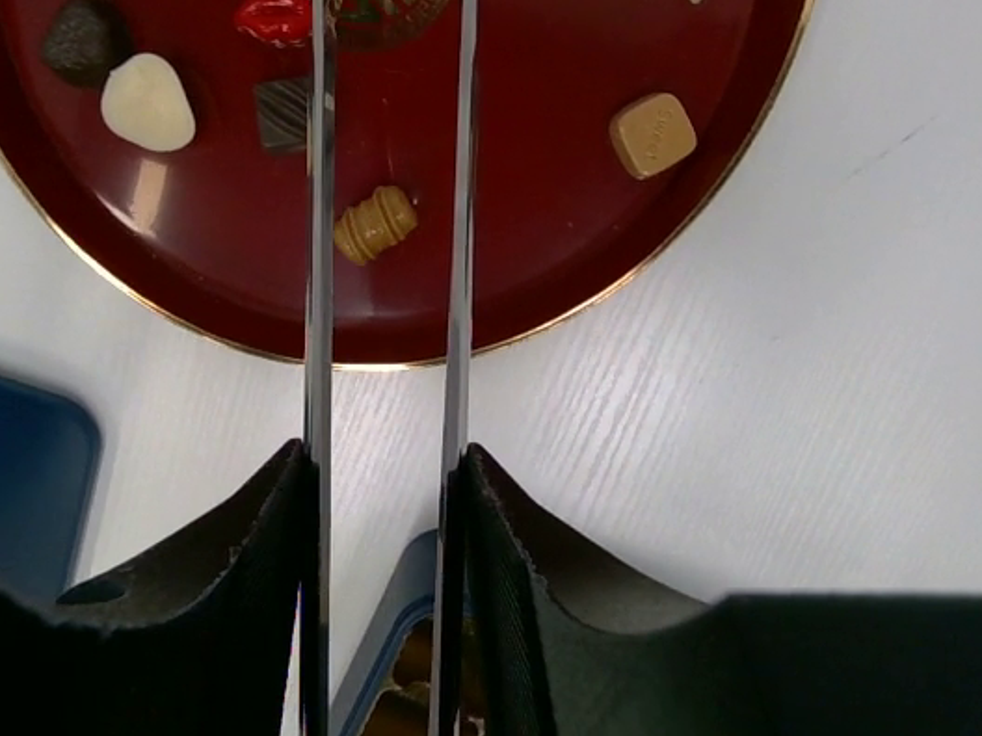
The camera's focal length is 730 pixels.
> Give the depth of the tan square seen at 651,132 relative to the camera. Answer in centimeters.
Roughly 25.8 centimeters.
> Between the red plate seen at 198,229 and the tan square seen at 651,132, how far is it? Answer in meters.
I'd say 0.174 meters.
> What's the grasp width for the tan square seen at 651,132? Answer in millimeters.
That'd be about 27 millimeters.
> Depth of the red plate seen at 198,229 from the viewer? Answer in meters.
Roughly 0.287 meters.
